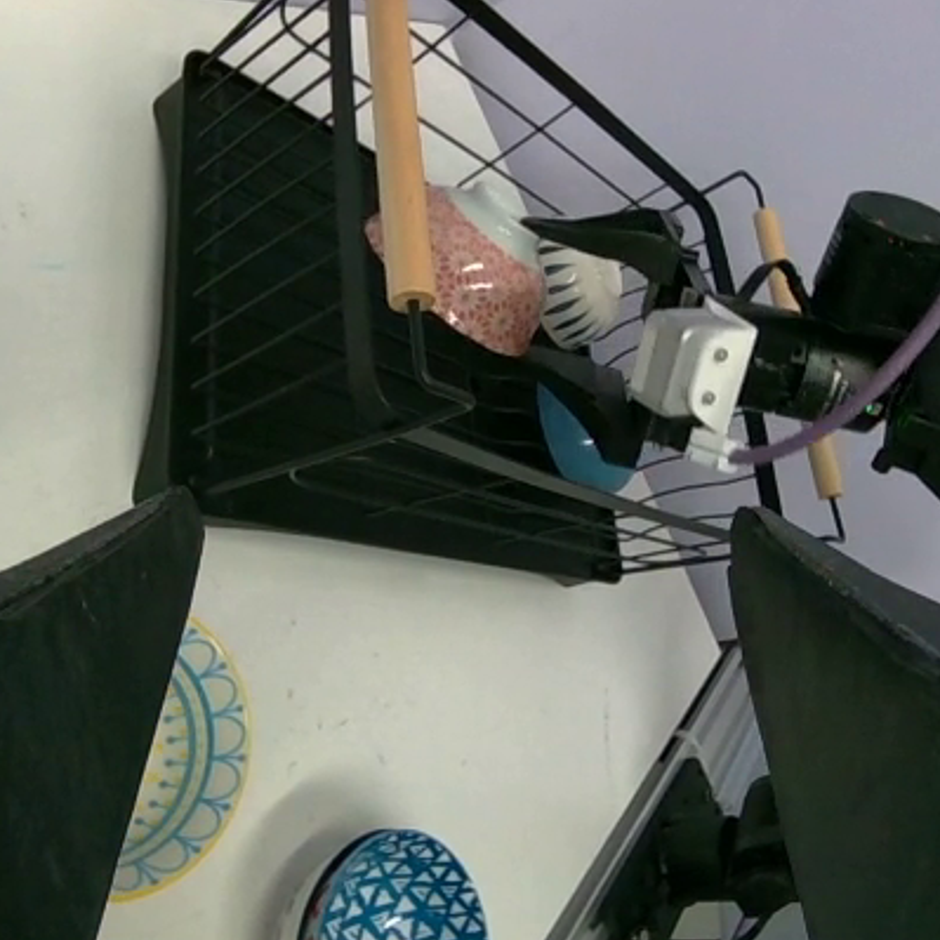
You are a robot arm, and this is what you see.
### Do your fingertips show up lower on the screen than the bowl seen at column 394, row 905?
No.

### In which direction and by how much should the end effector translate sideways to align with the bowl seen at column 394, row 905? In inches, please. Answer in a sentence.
To line the gripper up with the bowl seen at column 394, row 905, it needs to move 2.0 in left.

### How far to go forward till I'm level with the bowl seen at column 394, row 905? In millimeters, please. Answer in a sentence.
The axial distance from the jaws to the bowl seen at column 394, row 905 is 27 mm.

